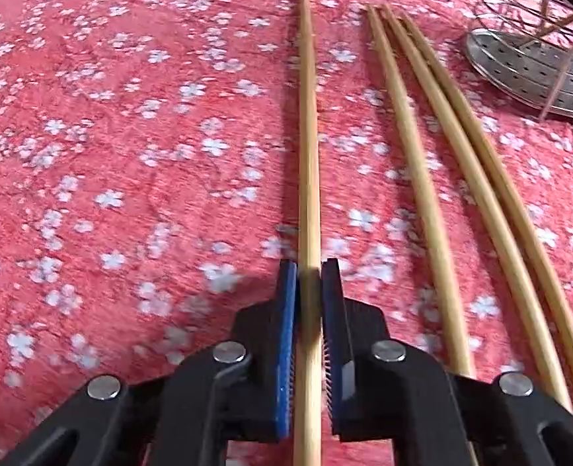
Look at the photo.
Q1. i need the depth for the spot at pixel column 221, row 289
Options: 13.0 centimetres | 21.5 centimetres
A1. 13.0 centimetres

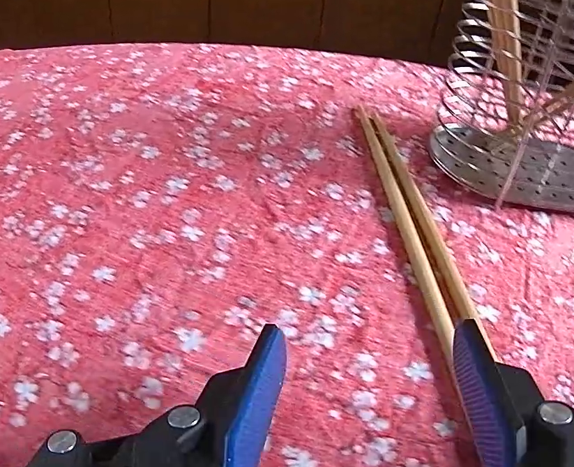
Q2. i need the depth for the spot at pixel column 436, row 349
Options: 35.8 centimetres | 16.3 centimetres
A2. 16.3 centimetres

